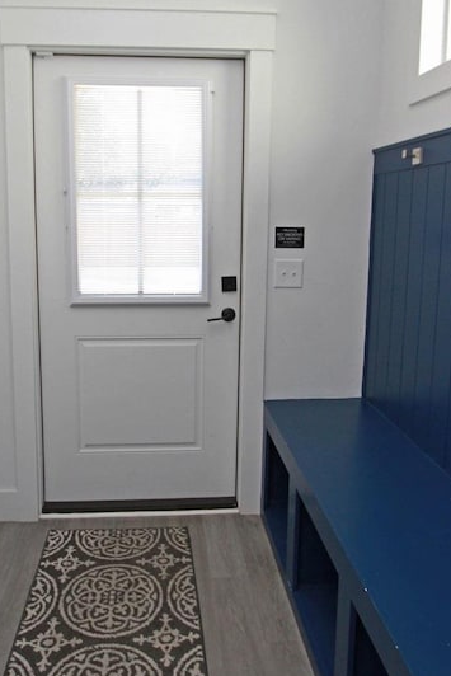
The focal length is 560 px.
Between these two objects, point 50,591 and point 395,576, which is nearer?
point 395,576

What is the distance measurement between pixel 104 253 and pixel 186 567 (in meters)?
1.30

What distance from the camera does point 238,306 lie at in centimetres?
252

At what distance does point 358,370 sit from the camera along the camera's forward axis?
2.58 metres

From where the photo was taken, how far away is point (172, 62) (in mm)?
2228

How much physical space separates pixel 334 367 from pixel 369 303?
327 millimetres

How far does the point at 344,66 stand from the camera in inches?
89.7

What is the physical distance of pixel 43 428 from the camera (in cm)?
252

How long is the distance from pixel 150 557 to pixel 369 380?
3.84 ft

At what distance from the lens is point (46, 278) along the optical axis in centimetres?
236

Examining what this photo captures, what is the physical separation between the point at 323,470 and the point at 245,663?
624 millimetres

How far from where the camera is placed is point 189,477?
2.66m

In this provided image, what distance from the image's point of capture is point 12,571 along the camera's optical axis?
2190 millimetres

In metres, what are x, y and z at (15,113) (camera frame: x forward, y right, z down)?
(2.14, -0.85, -0.91)

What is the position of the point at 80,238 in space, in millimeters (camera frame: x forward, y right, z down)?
(2329, -620, -431)

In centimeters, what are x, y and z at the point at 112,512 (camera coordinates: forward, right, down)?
(261, -52, 78)

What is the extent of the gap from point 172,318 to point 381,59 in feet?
4.65

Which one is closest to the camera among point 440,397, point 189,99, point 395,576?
point 395,576

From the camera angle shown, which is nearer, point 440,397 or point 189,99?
point 440,397

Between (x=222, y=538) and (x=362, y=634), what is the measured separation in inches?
41.4

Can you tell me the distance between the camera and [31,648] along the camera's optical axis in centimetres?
183

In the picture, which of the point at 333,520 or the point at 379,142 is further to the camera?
the point at 379,142

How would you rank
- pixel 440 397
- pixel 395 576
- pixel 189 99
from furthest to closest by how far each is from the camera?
1. pixel 189 99
2. pixel 440 397
3. pixel 395 576
